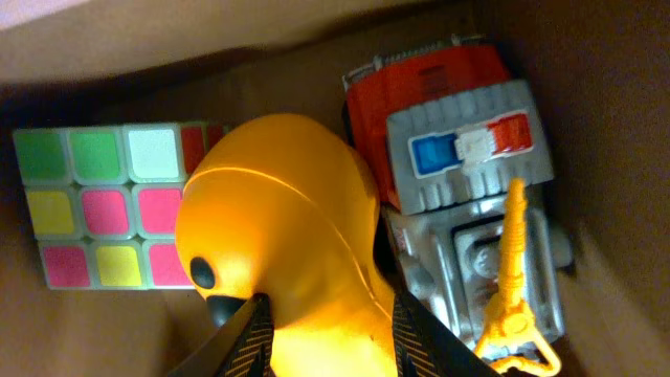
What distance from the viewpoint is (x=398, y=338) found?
3.49 inches

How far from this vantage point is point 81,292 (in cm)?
13.0

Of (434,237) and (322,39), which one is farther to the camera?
(322,39)

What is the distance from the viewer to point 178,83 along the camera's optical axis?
0.150 metres

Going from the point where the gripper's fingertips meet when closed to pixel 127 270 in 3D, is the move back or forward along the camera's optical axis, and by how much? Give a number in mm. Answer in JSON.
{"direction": "forward", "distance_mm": 21}

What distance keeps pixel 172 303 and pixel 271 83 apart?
0.418 ft

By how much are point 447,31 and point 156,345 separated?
7.79 inches

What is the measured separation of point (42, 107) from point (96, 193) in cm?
4.2

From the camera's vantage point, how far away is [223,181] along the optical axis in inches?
3.59

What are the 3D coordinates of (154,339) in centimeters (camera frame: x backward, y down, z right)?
(-16.4, 7.3, -8.8)

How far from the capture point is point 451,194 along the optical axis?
0.310 feet

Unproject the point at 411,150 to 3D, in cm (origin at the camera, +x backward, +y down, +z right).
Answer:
(-9.5, -1.1, 2.1)

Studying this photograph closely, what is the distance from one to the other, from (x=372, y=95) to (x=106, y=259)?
10.6 cm

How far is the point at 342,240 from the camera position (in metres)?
0.093

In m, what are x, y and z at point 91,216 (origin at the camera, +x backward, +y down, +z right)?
(-0.113, 0.009, -0.082)

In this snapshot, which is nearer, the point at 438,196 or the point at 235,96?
the point at 438,196

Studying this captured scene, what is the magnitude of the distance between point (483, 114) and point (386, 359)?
76 mm

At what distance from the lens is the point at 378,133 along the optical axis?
108 millimetres

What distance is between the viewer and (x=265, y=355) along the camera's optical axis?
0.087 metres

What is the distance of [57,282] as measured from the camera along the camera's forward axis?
0.386 ft

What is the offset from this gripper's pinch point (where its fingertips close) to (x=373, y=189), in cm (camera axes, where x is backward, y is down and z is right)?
(-1.3, -3.4, 1.3)

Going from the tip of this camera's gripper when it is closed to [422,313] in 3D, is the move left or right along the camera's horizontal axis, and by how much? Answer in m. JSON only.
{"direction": "right", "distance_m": 0.021}

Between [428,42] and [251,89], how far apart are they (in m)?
0.081

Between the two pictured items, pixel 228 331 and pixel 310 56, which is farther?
pixel 310 56

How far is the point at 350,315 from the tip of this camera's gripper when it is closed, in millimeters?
6

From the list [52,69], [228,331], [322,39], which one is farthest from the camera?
[322,39]

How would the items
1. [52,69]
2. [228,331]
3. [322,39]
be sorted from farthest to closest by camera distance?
[322,39]
[52,69]
[228,331]
